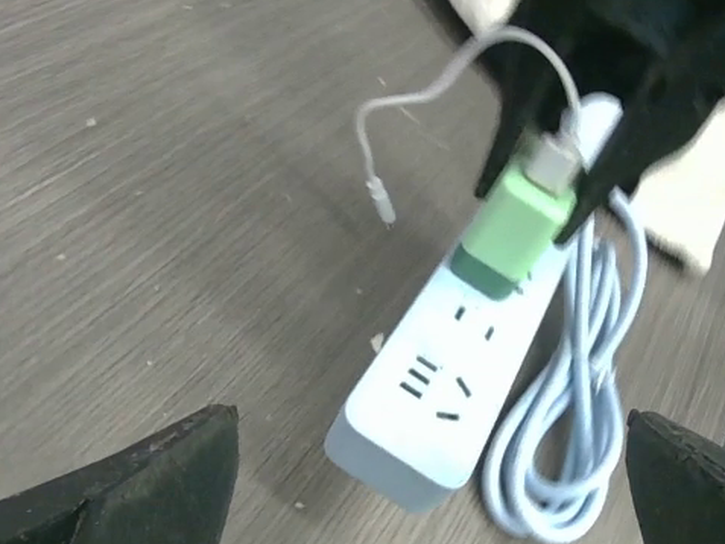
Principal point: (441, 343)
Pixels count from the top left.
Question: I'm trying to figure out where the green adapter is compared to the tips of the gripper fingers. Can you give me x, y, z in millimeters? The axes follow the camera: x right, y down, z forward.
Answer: (30, -60, 66)

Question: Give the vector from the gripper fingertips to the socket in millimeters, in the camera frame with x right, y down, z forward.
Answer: (-5, 5, 51)

